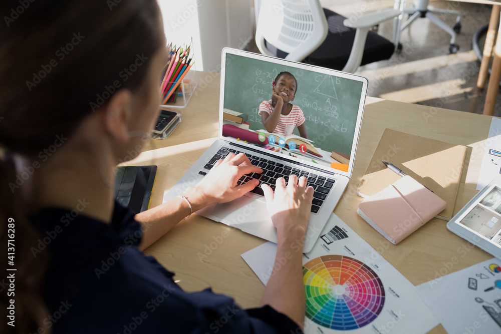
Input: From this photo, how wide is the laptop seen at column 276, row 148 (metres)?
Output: 0.308 metres
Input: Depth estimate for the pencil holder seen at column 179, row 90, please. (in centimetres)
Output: 145.0 centimetres
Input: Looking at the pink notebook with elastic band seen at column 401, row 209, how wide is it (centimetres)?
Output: 10.5 centimetres
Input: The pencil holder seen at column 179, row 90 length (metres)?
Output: 0.123 metres
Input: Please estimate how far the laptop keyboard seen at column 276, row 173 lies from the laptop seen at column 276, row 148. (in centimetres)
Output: 6.6 centimetres
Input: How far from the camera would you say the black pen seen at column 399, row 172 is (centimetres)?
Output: 114.2 centimetres
